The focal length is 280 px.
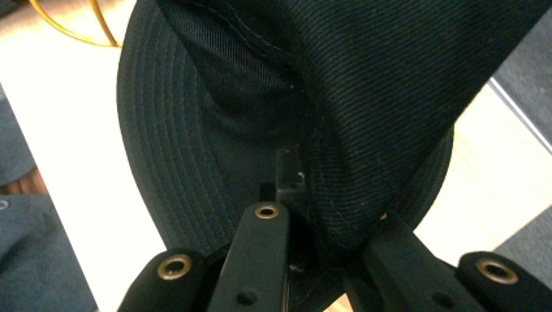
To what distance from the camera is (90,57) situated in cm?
41.5

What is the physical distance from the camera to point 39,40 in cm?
42.0

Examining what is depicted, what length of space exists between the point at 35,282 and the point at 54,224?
0.247ft

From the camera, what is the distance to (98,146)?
1.243ft

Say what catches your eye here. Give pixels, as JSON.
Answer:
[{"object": "black hat", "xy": [311, 98]}]

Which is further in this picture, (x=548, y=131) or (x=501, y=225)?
(x=548, y=131)

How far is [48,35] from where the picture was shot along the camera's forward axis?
424 millimetres

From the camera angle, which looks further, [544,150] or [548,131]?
[548,131]

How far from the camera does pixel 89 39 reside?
421mm

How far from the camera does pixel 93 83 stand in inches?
15.90

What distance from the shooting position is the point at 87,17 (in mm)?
436

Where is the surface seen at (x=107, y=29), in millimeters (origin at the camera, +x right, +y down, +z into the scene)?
(-255, -192, 426)

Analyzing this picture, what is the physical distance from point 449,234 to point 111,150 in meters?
0.464

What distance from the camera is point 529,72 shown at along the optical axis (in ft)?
3.822

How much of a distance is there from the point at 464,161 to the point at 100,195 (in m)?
0.497

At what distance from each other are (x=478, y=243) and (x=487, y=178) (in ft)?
0.307

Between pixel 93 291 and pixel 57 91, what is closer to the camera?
pixel 93 291

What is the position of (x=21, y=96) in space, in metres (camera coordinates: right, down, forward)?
(-0.357, -0.083, 0.395)
